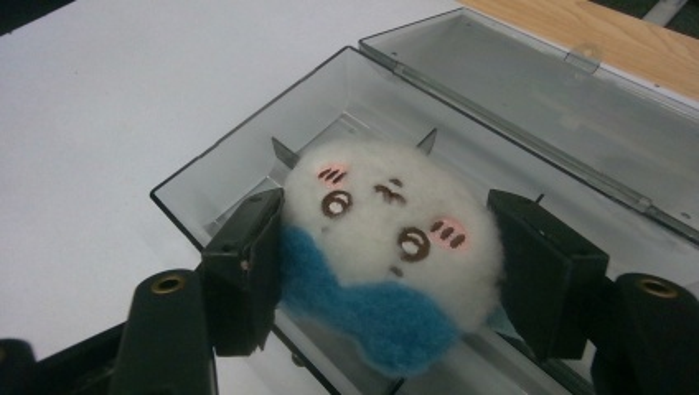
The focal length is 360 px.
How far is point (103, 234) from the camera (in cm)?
18.8
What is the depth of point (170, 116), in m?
0.230
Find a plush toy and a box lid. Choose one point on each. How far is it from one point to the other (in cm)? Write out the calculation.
Plush toy: pixel (391, 254), depth ≈ 7.1 cm
Box lid: pixel (600, 125), depth ≈ 21.0 cm
Difference across the image ≈ 15.0 cm
Depth difference = 21.0 - 7.1 = 13.9 cm
Total distance = sqrt(difference across the image^2 + depth difference^2) = sqrt(15.0^2 + 13.9^2) = 20.5 cm
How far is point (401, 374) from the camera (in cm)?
7.4
